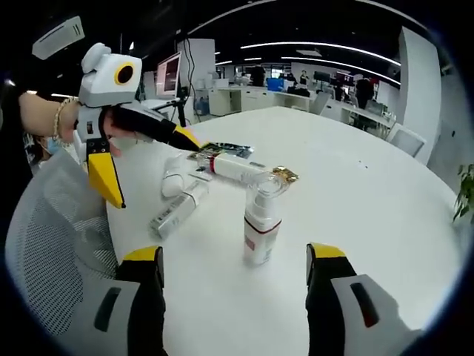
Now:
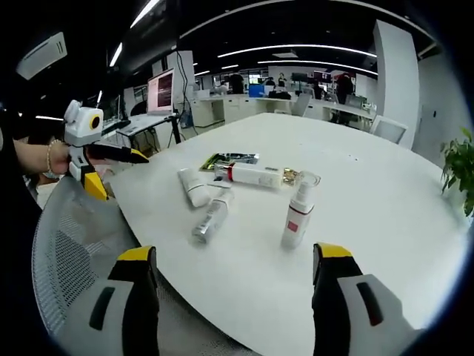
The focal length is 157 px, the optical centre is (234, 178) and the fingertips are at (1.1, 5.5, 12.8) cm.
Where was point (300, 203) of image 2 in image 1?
[256, 219]
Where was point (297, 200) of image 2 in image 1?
[253, 214]
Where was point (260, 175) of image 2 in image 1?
[243, 170]
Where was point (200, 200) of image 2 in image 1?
[170, 190]
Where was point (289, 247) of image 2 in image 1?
[251, 264]
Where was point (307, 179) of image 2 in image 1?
[268, 187]
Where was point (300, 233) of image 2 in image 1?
[261, 252]
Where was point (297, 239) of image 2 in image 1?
[258, 258]
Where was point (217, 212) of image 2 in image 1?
[180, 206]
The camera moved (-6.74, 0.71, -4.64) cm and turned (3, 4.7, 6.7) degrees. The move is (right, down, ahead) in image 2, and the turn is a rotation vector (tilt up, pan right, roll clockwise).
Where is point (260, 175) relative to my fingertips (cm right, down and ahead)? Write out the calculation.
Same point in image 1: (243, 170)
Lens distortion: small
Without the rotation = (243, 170) rotated by (-3, -4.7, -6.7) degrees = (230, 178)
Disparity in x = 230 - 260 = -30 px
Pixels from centre = 230 - 234 = -4 px
Depth = (focal length * move right - pixels from centre * move ahead) / disparity = (157 * (-6.74) - (-4) * (-4.64)) / (-30) = (-1058.18 - 18.56) / (-30) = -1076.74 / (-30) = 35.9 cm
Right of the camera = (x - centre x) * depth / focal length = (260 - 234) * 35.9 / 157 = 5.9 cm
Down from the camera = (y - centre y) * depth / focal length = (175 - 178) * 35.9 / 157 = -0.7 cm
From the fingertips = (right, down, depth) - fingertips = (5.9, -0.7, 35.9) - (1.1, 5.5, 12.8) = (4.8, -6.2, 23.1) cm
Between the fingers? no
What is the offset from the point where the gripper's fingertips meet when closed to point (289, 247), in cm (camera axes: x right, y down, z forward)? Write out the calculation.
Same point in image 1: (251, 264)
Lens distortion: too large to triangulate
Estimated depth ≈ 21.9 cm
Right of the camera ≈ 8.7 cm
Down from the camera ≈ 10.8 cm
From the fingertips = (right, down, depth) - fingertips = (8.7, 10.8, 21.9) - (1.1, 5.5, 12.8) = (7.6, 5.3, 9.1) cm
Between the fingers? no
